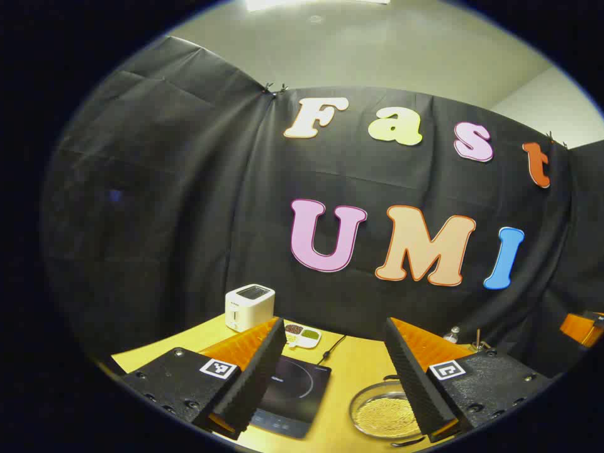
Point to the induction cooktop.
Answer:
(292, 392)

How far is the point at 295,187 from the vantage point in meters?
0.807

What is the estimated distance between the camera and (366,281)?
683 millimetres

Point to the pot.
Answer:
(385, 412)

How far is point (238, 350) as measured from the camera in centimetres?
9.1

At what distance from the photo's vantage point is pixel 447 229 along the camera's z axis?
567 millimetres

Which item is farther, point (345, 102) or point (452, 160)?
point (345, 102)

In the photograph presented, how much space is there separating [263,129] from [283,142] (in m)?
0.164

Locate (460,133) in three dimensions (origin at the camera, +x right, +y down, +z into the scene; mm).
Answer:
(607, -442, 533)

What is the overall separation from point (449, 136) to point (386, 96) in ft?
1.148

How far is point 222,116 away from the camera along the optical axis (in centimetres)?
76.2

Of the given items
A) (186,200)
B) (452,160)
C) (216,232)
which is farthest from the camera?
(216,232)

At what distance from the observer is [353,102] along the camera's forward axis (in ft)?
2.367

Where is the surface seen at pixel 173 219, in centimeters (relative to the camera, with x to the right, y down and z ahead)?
(-52.1, -3.2, 68.7)

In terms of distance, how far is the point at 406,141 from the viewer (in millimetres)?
632

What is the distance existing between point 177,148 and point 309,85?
73.2 cm

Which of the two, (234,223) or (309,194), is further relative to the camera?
(234,223)

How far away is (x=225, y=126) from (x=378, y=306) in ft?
3.607

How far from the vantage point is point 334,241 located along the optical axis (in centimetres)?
73.4
